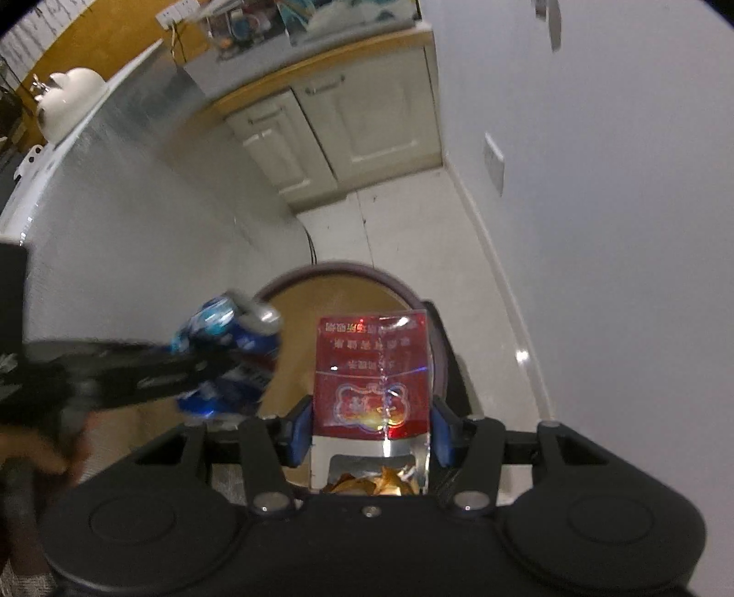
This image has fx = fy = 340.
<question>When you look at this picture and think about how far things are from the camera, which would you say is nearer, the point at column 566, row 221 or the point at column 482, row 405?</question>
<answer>That would be the point at column 566, row 221.</answer>
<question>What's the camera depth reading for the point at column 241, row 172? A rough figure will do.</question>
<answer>70 centimeters or so.</answer>
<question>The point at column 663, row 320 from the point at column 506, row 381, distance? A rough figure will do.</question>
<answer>Around 55 centimeters, point to point.</answer>
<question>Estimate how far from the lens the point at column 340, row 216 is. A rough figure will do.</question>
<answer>Looks like 106 centimeters.</answer>
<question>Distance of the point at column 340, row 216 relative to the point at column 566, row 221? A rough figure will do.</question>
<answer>Close to 79 centimeters.</answer>
